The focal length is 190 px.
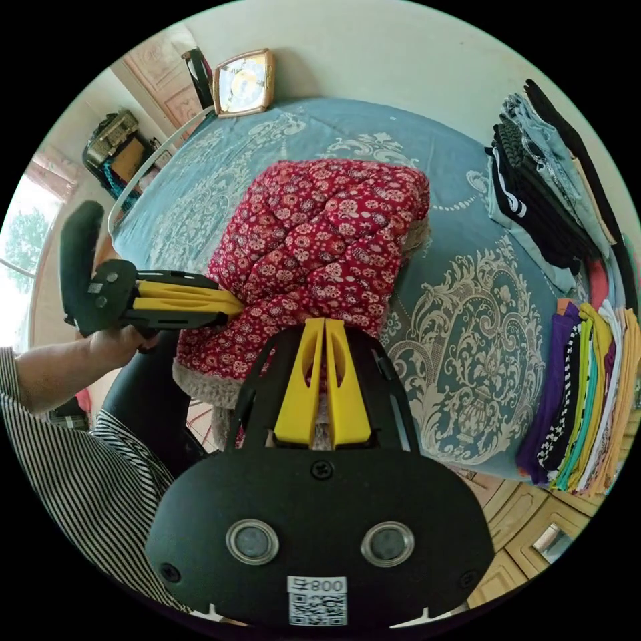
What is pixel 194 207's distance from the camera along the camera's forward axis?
46.0 cm

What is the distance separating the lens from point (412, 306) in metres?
0.33

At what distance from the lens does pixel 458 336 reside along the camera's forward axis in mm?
308

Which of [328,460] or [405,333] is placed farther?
[405,333]

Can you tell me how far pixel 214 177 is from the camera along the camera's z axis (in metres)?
0.48

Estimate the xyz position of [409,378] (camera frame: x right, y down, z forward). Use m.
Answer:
(0.157, 0.095, 0.308)

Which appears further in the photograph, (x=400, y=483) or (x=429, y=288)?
(x=429, y=288)

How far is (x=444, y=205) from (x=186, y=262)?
27.33 inches

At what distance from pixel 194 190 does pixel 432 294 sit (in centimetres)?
82.0

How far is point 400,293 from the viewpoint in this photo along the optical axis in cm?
33.6

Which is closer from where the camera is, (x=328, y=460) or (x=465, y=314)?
(x=328, y=460)

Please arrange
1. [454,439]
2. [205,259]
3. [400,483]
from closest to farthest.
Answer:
[400,483]
[454,439]
[205,259]

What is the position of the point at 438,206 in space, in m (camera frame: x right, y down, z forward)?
(0.286, -0.294, 0.354)

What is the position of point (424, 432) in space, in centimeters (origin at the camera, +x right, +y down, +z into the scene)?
(19.1, 19.7, 28.4)

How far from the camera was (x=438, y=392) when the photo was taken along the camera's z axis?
29.6 centimetres

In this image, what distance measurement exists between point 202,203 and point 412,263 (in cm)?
63.9

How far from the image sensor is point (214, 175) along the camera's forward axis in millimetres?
478

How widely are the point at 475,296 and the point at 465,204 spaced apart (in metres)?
0.27

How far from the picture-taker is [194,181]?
49.2cm

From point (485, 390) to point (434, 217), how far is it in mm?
400

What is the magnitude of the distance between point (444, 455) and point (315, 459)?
40.7 cm

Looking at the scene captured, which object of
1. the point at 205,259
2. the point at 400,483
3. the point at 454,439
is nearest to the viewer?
the point at 400,483

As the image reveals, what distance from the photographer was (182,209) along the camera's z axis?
47.1 cm
